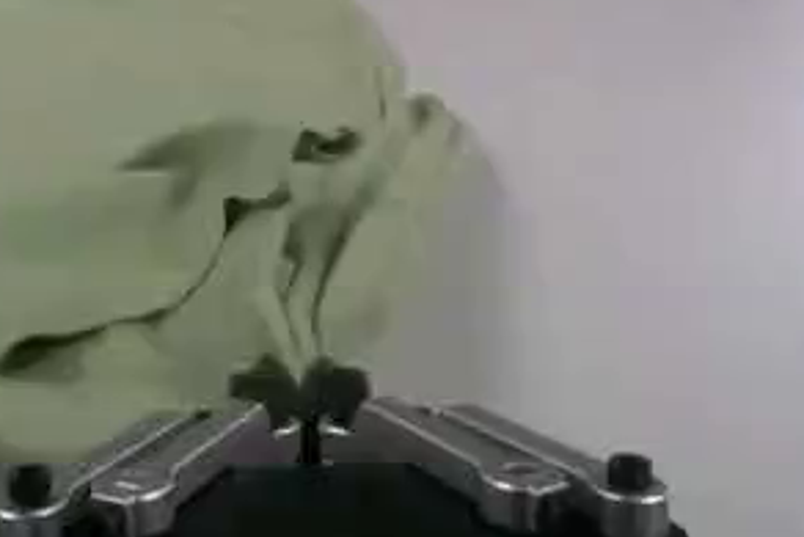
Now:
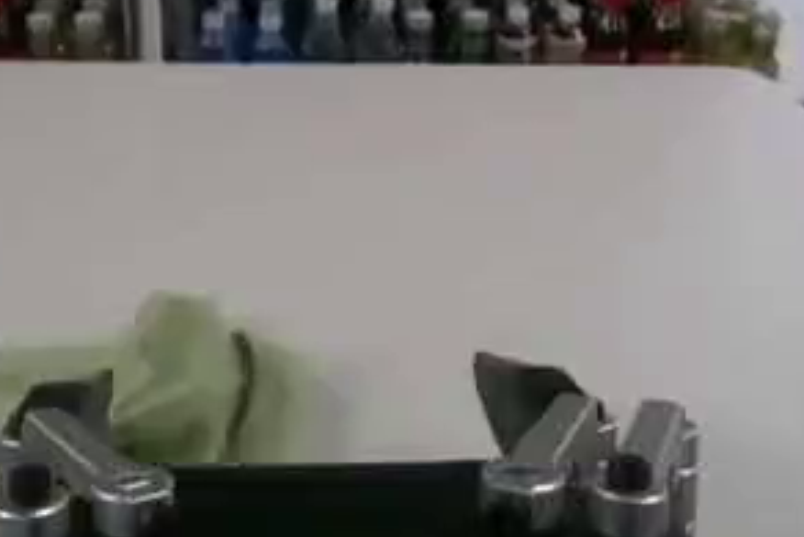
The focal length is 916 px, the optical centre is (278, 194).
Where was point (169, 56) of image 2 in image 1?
out of view
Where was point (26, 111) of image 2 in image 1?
out of view
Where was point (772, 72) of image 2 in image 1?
out of view
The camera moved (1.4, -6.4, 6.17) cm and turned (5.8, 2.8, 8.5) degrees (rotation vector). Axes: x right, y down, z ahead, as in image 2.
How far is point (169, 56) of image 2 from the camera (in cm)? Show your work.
In image 1: out of view, so can't triangulate
Depth: about 130.0 cm
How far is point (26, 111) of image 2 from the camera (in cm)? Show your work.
In image 1: out of view, so can't triangulate
Depth: about 54.7 cm
